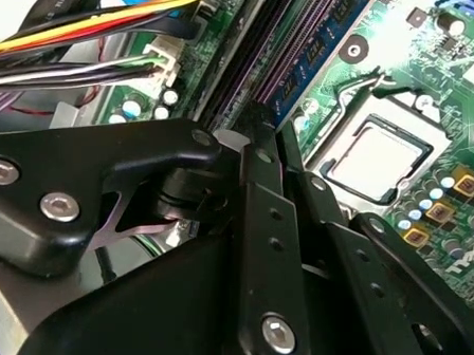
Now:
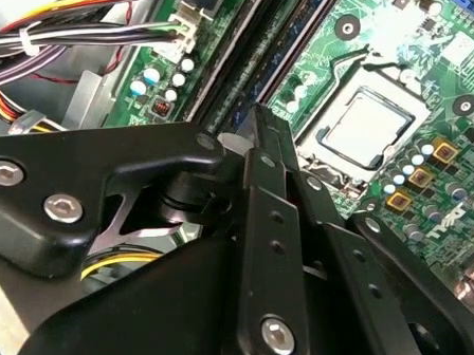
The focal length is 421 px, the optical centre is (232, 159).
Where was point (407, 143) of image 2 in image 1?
[425, 174]
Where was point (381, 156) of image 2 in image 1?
[394, 190]
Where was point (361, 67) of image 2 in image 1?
[370, 93]
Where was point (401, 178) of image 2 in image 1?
[418, 213]
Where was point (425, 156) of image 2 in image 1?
[445, 189]
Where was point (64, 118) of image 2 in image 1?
hidden
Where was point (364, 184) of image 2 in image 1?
hidden
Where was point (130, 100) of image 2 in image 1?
hidden
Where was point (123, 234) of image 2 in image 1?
on the gripper
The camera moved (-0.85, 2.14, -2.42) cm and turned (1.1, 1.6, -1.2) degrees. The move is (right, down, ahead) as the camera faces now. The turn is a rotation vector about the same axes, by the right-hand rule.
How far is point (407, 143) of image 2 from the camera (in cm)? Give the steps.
Match in image 1: (425, 174)
Lens distortion: small
Without the rotation = (425, 174) rotated by (-1.1, -1.6, 1.2) degrees = (411, 186)
Parallax in y = 186 - 143 = 43 px
Pixels from centre = 186 - 159 = 27 px
Depth = (focal length * move down - pixels from centre * move ahead) / parallax = (421 * 2.14 - 27 * (-2.42)) / 43 = (900.94 - (-65.34)) / 43 = 966.28 / 43 = 22.5 cm
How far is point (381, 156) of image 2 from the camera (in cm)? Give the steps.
Match in image 1: (394, 190)
Lens distortion: small
Without the rotation = (394, 190) rotated by (-1.1, -1.6, 1.2) degrees = (380, 201)
Parallax in y = 201 - 156 = 45 px
Pixels from centre = 201 - 159 = 42 px
Depth = (focal length * move down - pixels from centre * move ahead) / parallax = (421 * 2.14 - 42 * (-2.42)) / 45 = (900.94 - (-101.64)) / 45 = 1002.58 / 45 = 22.3 cm
